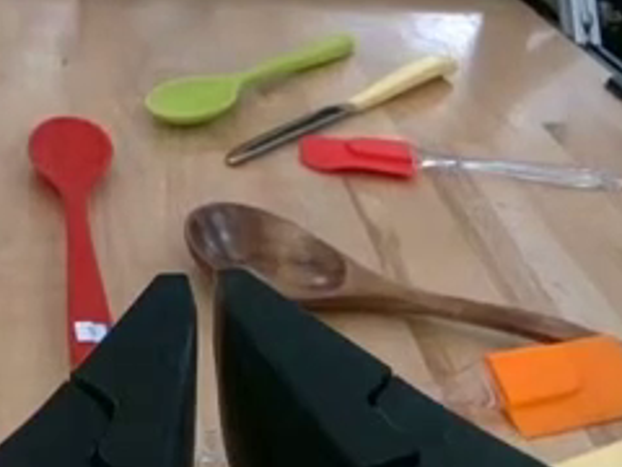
Is pixel x=94, y=110 nearer to the camera than pixel x=529, y=413, or the other way round? Answer: pixel x=529, y=413
Ranking pixel x=574, y=68 and pixel x=452, y=120 by distance from the camera, which comes out farther? Answer: pixel x=574, y=68
What's the distance to pixel x=172, y=128 from the camera position? Round it. Say it as you would aloud. Answer: nineteen inches
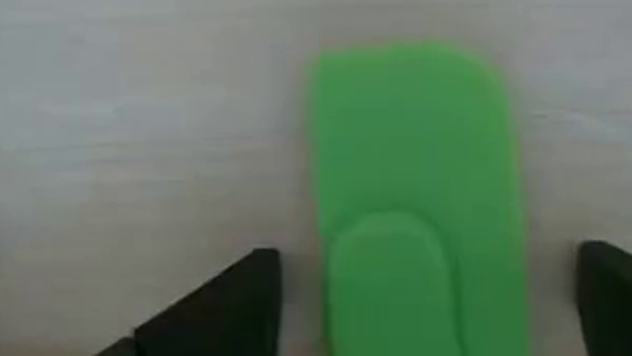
Is pixel x=24, y=310 nearer to the camera than pixel x=220, y=295, or the other way round? Answer: pixel x=220, y=295
What's the distance to pixel x=588, y=270 from the camera position? Round it. Say it as you would aloud. Answer: four inches
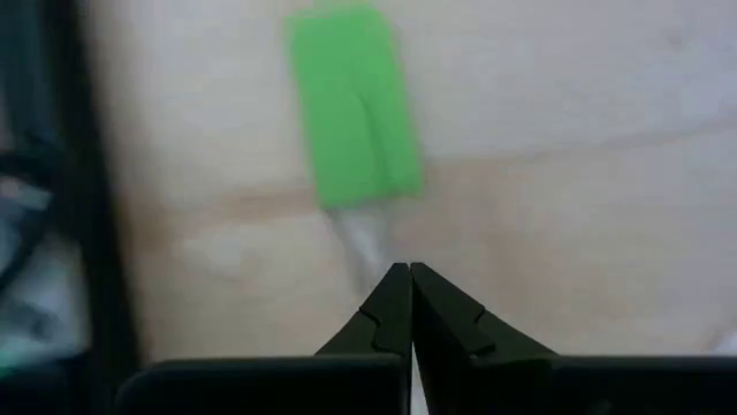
What's the distance to pixel x=299, y=97 from the camera position? Round it. Say it as you would aloud. Answer: five inches
